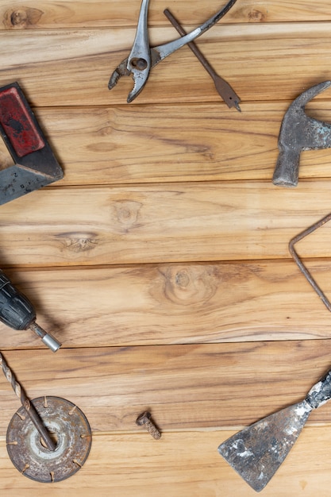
<question>Please report the distance between the lens and the drill bit at (209, 68). [cm]</question>
<answer>100.6 centimetres</answer>
<question>Tell me how far into the scene the surface at (136, 302) sits, measured from the camera. [cm]</question>
<answer>101.7 centimetres</answer>
<question>Distance of the surface at (96, 166) from the lens (cm)?</question>
<answer>101.2 centimetres</answer>
<question>How far from the camera would you say the grinding disc at (61, 433) is (cm)?</question>
<answer>101.3 centimetres</answer>
